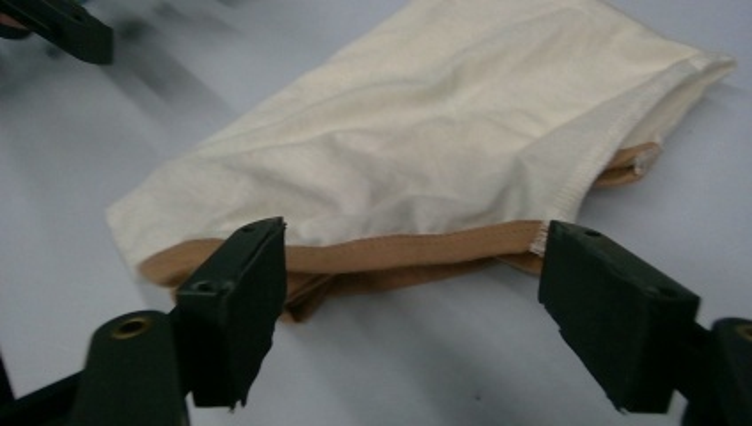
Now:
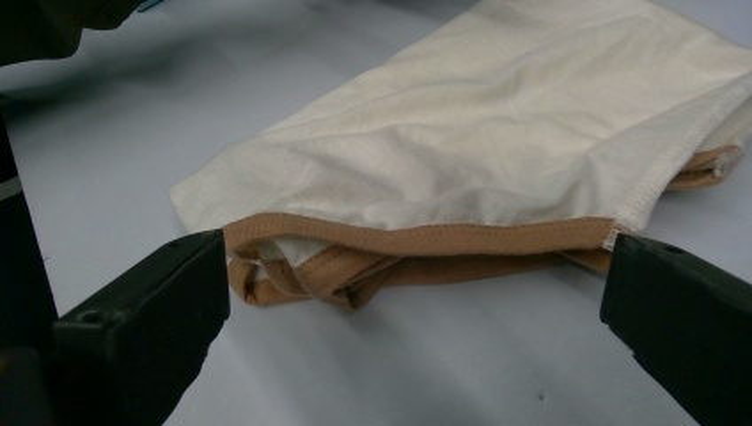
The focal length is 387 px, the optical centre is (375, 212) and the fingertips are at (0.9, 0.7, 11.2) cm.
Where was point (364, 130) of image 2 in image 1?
[301, 138]
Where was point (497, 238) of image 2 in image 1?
[430, 248]
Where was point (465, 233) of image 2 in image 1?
[398, 245]
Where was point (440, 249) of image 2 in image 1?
[373, 263]
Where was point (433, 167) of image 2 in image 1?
[369, 176]
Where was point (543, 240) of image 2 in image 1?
[474, 247]
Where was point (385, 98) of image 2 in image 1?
[323, 103]
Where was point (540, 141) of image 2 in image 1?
[476, 141]
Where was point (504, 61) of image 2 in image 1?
[442, 58]
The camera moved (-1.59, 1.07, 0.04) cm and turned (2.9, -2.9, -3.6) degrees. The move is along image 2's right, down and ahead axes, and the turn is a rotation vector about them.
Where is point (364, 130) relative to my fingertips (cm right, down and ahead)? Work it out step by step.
In image 1: (301, 138)
Lens distortion: small
With the camera's turn undone = (301, 138) rotated by (-2.9, 2.9, 3.6) degrees = (326, 155)
Shift in x = 326 - 364 = -38 px
Pixels from centre = 326 - 375 = -49 px
Depth = (focal length · move right - pixels from centre · move ahead) / shift = (387 · (-1.59) - (-49) · 0.04) / (-38) = (-615.33 - (-1.96)) / (-38) = -613.37 / (-38) = 16.1 cm
Right of the camera = (x - centre x) · depth / focal length = (364 - 375) · 16.1 / 387 = -0.5 cm
Down from the camera = (y - centre y) · depth / focal length = (130 - 212) · 16.1 / 387 = -3.4 cm
From the fingertips = (right, down, depth) - fingertips = (-0.5, -3.4, 16.1) - (0.9, 0.7, 11.2) = (-1.4, -4.1, 4.9) cm
Between the fingers? no
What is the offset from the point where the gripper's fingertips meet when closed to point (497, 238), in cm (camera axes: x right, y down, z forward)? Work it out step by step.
In image 1: (430, 248)
Lens distortion: small
With the camera's turn undone = (430, 248) rotated by (-2.9, 2.9, 3.6) degrees = (448, 272)
Shift in x = 448 - 497 = -49 px
Pixels from centre = 448 - 375 = 73 px
Depth = (focal length · move right - pixels from centre · move ahead) / shift = (387 · (-1.59) - 73 · 0.04) / (-49) = (-615.33 - 2.92) / (-49) = -618.25 / (-49) = 12.6 cm
Right of the camera = (x - centre x) · depth / focal length = (497 - 375) · 12.6 / 387 = 4.0 cm
Down from the camera = (y - centre y) · depth / focal length = (238 - 212) · 12.6 / 387 = 0.8 cm
From the fingertips = (right, down, depth) - fingertips = (4.0, 0.8, 12.6) - (0.9, 0.7, 11.2) = (3.1, 0.1, 1.4) cm
Between the fingers? maybe
